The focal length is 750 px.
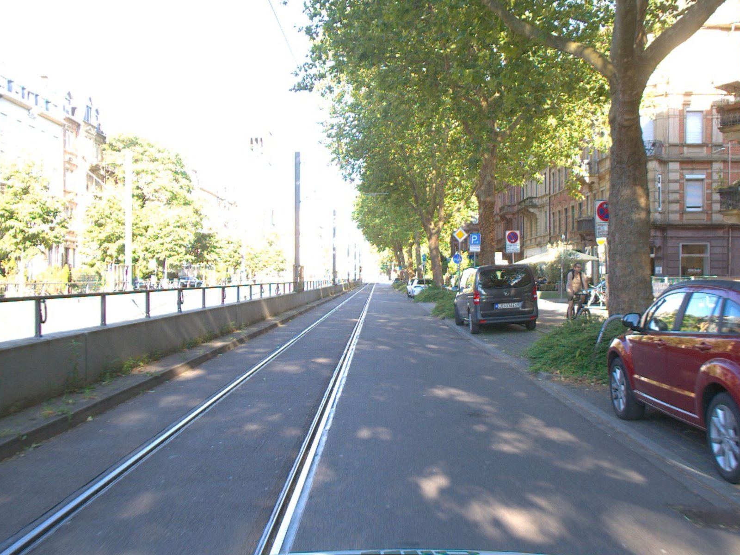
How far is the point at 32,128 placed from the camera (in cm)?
6675

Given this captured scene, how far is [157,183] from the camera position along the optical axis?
7922 centimetres

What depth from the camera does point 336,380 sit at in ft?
40.8

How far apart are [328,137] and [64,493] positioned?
4011 cm

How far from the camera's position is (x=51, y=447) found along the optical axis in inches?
283

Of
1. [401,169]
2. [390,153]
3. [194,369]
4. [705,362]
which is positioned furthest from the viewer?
[401,169]

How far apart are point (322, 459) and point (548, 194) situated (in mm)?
64572

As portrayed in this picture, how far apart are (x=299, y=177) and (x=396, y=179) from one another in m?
15.0

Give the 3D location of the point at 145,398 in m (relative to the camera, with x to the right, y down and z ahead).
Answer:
(-3.00, 1.54, 10.05)

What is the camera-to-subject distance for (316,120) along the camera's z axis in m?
44.7

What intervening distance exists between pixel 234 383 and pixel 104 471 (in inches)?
219

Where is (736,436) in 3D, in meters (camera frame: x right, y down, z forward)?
(2.91, 1.20, 5.89)

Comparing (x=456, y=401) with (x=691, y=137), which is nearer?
(x=456, y=401)

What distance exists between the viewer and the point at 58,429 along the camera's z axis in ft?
26.1

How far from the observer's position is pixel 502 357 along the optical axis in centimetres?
1608

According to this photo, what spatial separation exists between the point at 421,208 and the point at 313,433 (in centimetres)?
4144

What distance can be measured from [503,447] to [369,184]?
40045 mm

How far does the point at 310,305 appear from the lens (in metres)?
39.2

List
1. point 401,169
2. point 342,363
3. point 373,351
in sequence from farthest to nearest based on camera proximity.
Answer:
point 401,169, point 373,351, point 342,363

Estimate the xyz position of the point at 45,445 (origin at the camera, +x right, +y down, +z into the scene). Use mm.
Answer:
(-3147, 1548, 7301)

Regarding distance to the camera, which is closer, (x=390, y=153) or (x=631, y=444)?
(x=631, y=444)

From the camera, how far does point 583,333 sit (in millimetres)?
12741

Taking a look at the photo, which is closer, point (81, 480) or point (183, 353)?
point (81, 480)
